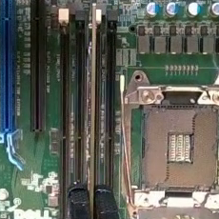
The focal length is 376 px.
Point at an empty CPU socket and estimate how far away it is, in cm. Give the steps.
Position in the image: (178, 144)
Endpoints: (181, 86), (181, 207)
Size in pixels = 207 − 86 = 121 px
True size ≈ 8.0 cm
Distance from the camera = focal length × true size ÷ size in pixels = 376 × 8.0 ÷ 121 = 24.9 cm
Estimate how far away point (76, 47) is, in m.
0.25
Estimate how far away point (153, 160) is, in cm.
25.1
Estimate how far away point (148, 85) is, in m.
0.25
